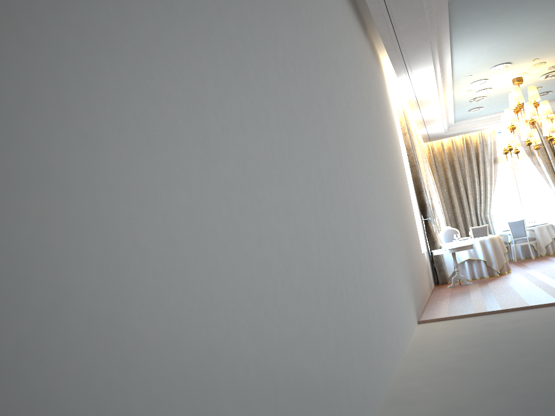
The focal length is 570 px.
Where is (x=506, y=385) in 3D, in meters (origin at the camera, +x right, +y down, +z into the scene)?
(1.53, 1.19, 3.81)

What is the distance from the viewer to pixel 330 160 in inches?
154

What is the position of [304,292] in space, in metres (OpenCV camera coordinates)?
(0.13, 0.40, 2.68)

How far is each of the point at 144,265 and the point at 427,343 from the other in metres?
5.01

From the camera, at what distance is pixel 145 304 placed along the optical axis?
1.37m

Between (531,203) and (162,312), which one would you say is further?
(531,203)

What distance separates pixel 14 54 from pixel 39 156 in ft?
0.67

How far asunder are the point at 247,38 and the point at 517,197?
17.0m

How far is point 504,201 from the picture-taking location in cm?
2383

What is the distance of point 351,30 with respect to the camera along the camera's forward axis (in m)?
6.74

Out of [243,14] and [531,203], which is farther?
[531,203]

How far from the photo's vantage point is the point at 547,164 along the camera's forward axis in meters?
17.0

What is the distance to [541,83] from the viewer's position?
13937mm

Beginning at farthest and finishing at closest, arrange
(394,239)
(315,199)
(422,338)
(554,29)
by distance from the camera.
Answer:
(554,29), (394,239), (422,338), (315,199)

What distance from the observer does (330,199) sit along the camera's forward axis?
3.65 m

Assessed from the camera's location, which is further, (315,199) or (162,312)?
(315,199)

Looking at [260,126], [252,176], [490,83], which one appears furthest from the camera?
[490,83]

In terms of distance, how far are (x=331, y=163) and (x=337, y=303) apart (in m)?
1.07

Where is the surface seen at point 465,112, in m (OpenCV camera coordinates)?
(5.31, -2.70, 15.84)

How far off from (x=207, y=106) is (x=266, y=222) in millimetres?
585

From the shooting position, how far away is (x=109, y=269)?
4.12 feet

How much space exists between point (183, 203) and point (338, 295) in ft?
6.12

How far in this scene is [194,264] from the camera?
1653mm
